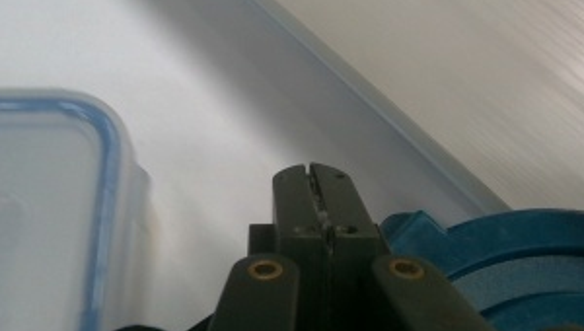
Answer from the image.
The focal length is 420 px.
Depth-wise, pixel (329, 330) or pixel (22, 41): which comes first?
pixel (329, 330)
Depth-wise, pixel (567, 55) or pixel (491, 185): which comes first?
pixel (491, 185)
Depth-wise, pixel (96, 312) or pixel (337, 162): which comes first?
pixel (96, 312)
